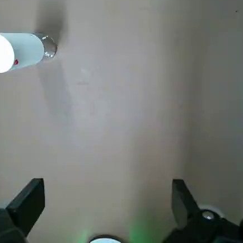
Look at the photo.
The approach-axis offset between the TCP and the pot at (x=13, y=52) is 18.7 cm.
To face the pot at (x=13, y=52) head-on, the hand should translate 15.9 cm to the left and 11.8 cm up.
